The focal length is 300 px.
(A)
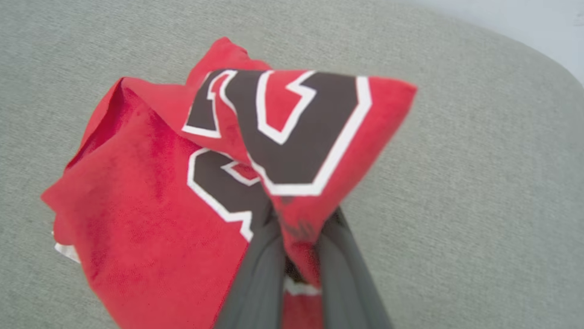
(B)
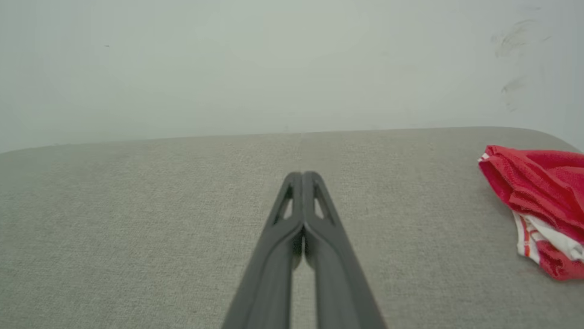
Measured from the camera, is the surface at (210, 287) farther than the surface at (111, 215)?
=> No
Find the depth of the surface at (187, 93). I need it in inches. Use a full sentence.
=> The surface at (187, 93) lies at roughly 26.8 inches from the camera.
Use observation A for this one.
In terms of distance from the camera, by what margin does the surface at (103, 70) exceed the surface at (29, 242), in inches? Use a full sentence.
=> The depth of the surface at (103, 70) minus the depth of the surface at (29, 242) comes out to 1.7 inches.
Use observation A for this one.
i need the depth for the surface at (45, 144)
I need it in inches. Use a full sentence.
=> Looking through the camera, the surface at (45, 144) is about 8.6 inches away.
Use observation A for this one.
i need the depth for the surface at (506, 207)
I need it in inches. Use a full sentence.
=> The distance from the camera to the surface at (506, 207) is 9.6 inches.
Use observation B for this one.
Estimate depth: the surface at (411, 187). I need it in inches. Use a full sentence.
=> The estimated depth of the surface at (411, 187) from the camera is 12.7 inches.
